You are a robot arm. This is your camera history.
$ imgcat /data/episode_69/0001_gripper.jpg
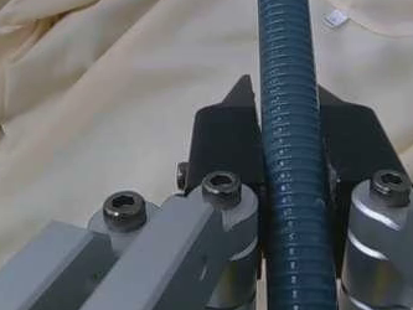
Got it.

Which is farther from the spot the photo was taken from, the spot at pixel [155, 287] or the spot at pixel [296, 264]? The spot at pixel [296, 264].
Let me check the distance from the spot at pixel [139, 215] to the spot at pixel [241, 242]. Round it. 3 cm.
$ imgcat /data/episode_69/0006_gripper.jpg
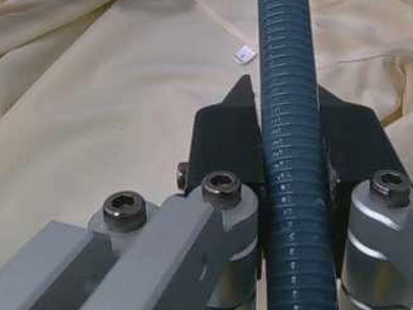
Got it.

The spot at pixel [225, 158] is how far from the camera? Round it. 11 cm.
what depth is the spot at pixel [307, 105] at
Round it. 12 cm.
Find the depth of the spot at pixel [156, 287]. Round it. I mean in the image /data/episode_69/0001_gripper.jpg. 8 cm.
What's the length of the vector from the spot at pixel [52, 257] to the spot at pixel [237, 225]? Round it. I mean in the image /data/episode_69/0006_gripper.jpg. 4 cm.
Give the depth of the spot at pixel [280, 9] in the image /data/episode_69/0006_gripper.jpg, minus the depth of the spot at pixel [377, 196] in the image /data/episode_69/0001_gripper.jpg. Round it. 2 cm.
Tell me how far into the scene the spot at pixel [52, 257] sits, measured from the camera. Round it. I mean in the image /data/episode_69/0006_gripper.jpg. 8 cm.
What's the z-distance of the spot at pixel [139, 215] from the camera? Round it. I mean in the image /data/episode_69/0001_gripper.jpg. 11 cm.
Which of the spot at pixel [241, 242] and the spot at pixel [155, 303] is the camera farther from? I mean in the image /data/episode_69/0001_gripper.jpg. The spot at pixel [241, 242].
